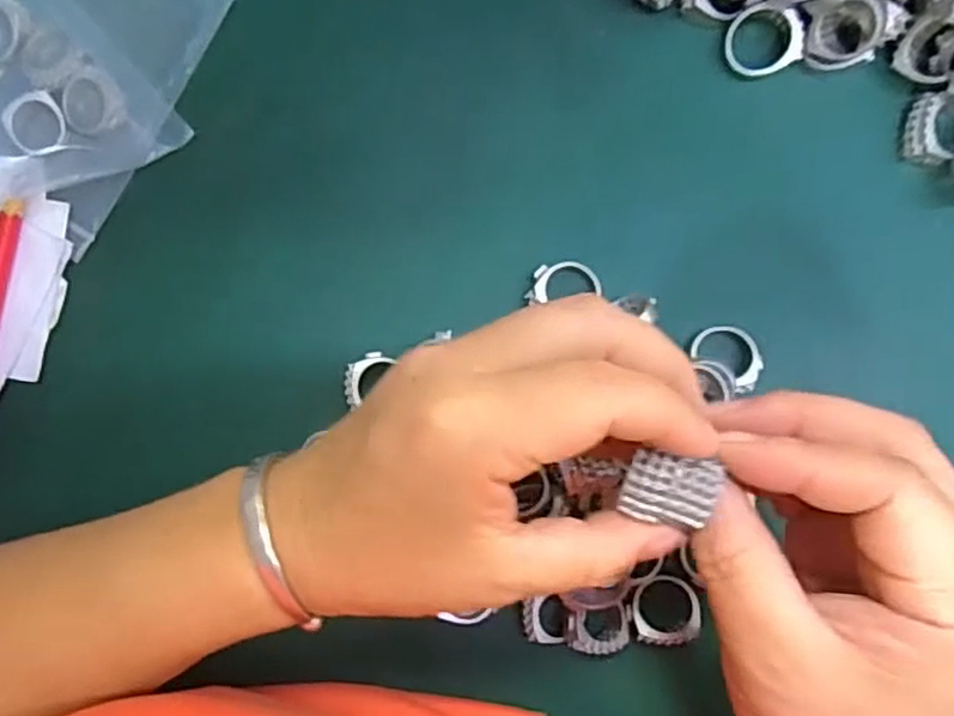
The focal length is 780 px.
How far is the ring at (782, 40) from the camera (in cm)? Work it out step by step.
Endpoints: (721, 41), (804, 41)
Physical size ≈ 2.9 cm
Size in the image = 804 - 721 = 83 px
Distance = focal length · physical size / size in the image = 780 · 2.9 / 83 = 27.3 cm
